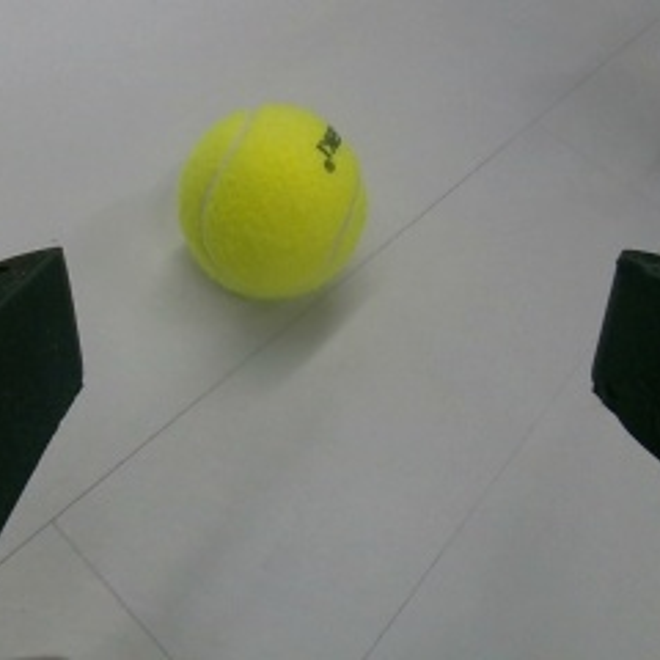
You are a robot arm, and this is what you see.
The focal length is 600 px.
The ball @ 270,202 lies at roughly 7.2 in from the camera.
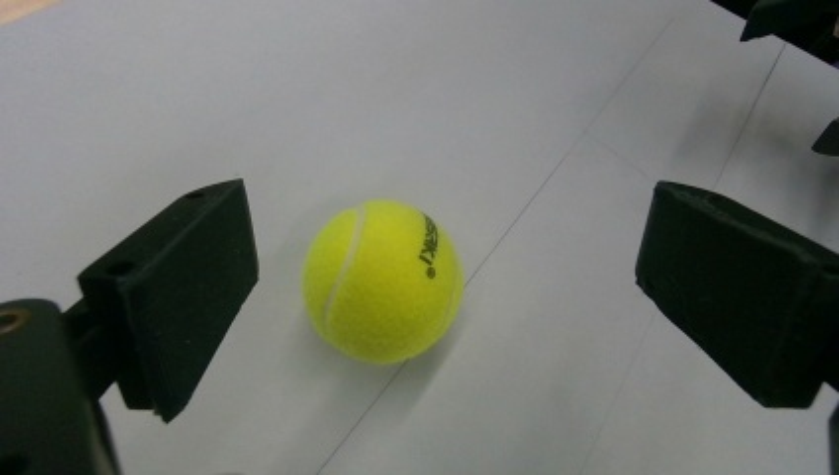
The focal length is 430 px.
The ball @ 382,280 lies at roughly 5.9 in from the camera.
